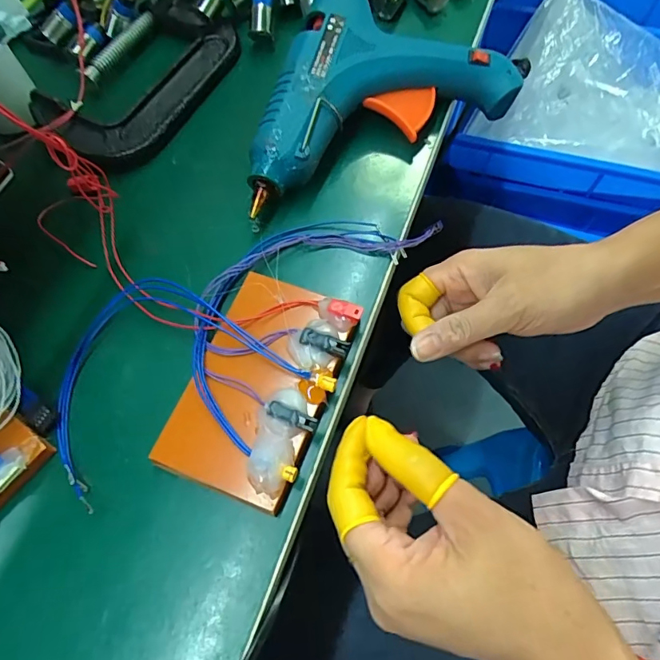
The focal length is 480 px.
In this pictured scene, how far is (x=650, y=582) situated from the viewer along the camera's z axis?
0.983ft

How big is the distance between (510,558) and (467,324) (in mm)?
132

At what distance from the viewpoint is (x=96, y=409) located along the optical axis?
266 millimetres

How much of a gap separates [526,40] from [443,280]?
57.4 centimetres

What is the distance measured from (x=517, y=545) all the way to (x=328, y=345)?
0.419 feet

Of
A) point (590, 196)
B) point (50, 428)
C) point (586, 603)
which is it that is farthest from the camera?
point (590, 196)

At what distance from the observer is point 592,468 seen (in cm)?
36.1

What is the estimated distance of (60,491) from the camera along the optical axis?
249 mm

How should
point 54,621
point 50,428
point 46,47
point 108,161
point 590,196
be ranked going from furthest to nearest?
point 590,196, point 46,47, point 108,161, point 50,428, point 54,621

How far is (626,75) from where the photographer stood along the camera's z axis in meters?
0.70

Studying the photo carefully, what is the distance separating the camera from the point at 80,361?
0.28 metres

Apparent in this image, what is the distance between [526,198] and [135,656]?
0.72 m

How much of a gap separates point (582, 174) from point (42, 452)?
2.236ft

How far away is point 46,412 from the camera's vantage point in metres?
0.26

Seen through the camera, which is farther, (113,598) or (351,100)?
(351,100)

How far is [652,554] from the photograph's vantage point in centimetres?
29.9

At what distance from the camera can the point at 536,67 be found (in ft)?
2.19

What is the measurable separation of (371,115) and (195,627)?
32.3 centimetres

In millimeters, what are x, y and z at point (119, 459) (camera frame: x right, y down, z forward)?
(-112, 69, 255)

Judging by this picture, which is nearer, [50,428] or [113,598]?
[113,598]

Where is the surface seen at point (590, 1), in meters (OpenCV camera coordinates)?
(0.369, -0.465, 0.678)

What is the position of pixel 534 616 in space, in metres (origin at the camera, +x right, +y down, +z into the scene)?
(0.082, 0.114, 0.192)

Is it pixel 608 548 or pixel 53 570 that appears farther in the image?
pixel 608 548
